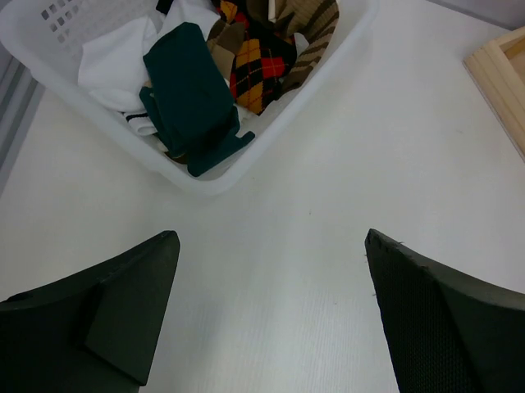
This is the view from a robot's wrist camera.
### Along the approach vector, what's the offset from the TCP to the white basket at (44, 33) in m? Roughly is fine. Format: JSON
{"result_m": 0.25}

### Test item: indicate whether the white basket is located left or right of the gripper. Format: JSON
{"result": "left"}

